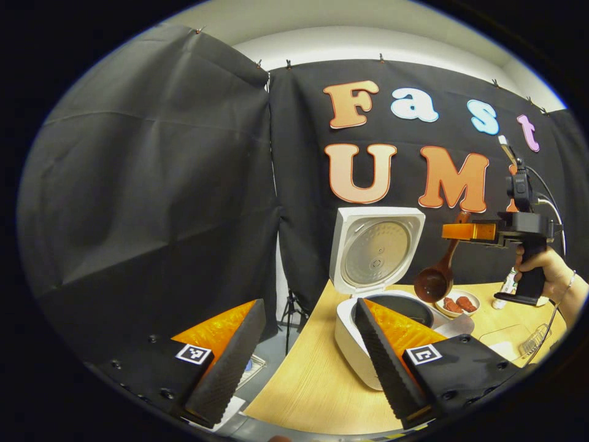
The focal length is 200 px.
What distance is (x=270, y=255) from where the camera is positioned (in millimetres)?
994

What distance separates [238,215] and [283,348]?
1135 mm

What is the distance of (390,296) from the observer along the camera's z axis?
451mm

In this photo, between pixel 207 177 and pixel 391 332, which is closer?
pixel 391 332

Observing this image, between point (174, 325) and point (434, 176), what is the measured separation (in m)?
1.14

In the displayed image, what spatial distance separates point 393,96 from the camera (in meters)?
0.64

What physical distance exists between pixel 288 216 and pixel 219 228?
423 mm

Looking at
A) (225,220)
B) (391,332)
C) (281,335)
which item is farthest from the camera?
(281,335)

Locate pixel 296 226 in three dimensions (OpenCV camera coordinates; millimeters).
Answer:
(8, 34, 1011)

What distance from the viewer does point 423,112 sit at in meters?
0.60

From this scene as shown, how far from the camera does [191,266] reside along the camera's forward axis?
53.2 cm

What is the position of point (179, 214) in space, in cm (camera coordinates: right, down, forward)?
(-32.5, -2.0, 48.5)

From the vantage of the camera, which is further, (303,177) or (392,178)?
(303,177)

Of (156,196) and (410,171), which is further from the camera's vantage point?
(410,171)

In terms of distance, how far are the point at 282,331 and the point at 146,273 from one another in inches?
49.16

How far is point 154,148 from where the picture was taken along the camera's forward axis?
0.38 m

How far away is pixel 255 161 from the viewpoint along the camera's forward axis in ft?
2.65

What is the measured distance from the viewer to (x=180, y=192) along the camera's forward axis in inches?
18.93

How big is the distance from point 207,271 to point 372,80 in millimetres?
1163

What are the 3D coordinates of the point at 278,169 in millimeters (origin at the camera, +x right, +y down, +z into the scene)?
(-80, -285, 933)

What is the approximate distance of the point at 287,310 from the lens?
1.24m

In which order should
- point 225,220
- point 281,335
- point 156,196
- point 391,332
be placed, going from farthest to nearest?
1. point 281,335
2. point 225,220
3. point 156,196
4. point 391,332

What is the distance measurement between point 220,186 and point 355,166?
0.57m
